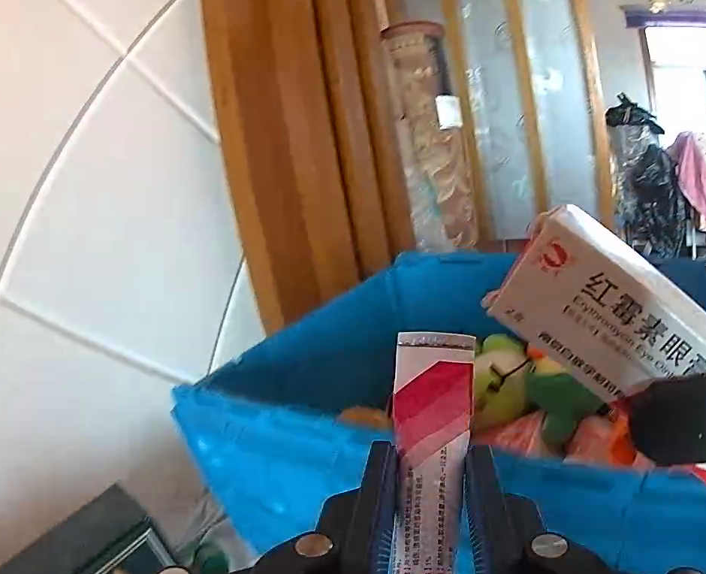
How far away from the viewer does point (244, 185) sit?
0.74 metres

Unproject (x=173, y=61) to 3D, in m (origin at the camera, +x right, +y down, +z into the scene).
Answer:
(-0.325, -0.395, 0.699)

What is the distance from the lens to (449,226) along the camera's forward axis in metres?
1.23

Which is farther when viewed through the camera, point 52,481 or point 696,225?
point 696,225

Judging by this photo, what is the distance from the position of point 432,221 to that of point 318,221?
446 millimetres

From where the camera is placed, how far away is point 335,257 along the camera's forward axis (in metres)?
0.89

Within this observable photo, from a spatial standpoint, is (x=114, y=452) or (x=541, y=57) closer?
(x=114, y=452)

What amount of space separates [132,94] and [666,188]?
3.31 metres

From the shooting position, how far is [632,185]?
2.93 meters

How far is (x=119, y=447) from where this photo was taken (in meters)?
0.62

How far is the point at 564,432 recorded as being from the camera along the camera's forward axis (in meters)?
0.41

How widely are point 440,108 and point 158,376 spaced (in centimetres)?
96.0

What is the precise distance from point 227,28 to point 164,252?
383 mm

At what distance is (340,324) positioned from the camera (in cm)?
55.2

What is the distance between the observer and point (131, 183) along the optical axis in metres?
0.66

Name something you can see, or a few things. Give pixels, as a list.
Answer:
- medicine box (616,312)
- soft crimped ointment tube (432,433)

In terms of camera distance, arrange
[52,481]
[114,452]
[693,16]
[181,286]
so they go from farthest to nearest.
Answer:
[693,16]
[181,286]
[114,452]
[52,481]

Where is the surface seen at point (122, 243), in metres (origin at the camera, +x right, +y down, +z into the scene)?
(-0.354, -0.074, 0.645)
